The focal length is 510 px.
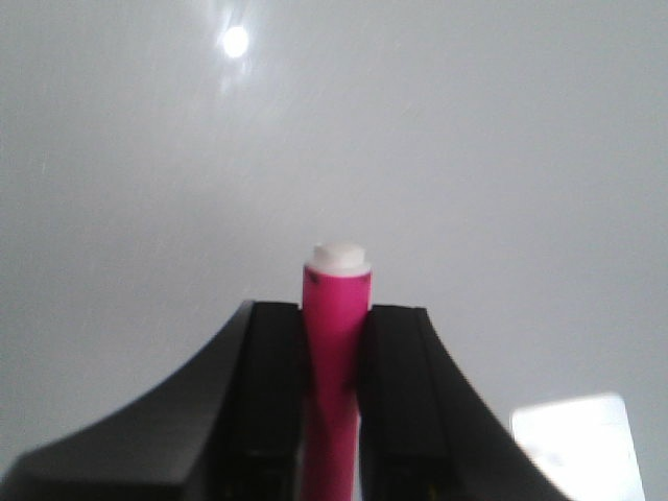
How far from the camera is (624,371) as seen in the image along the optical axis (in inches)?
8.59

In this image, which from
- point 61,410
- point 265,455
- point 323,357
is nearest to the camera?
point 265,455

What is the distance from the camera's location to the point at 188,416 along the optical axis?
2.88 inches

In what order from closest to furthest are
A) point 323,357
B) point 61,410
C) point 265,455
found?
1. point 265,455
2. point 323,357
3. point 61,410

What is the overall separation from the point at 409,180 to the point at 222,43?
10.1 cm

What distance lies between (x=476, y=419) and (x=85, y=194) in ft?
0.65

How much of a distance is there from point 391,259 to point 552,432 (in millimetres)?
98

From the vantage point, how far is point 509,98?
22.6 cm

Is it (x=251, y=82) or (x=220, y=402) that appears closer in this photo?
(x=220, y=402)

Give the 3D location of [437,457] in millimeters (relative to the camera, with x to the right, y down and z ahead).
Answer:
(14, 32, 71)

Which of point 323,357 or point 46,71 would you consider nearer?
point 323,357

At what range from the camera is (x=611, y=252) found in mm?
222

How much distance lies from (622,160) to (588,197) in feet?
0.07

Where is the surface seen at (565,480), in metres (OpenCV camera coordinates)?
(0.095, 0.105, 0.214)

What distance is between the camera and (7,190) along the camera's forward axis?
22.1 centimetres

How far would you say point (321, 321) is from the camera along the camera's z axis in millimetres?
106

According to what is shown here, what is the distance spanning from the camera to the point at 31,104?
0.22m

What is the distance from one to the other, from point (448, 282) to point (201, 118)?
0.421 ft

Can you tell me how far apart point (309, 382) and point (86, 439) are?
0.165 ft

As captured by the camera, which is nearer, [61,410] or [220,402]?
[220,402]

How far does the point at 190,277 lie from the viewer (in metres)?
0.22

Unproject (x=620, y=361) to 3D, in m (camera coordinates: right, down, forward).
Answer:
(0.121, 0.057, 0.218)

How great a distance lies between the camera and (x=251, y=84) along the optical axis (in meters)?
0.23
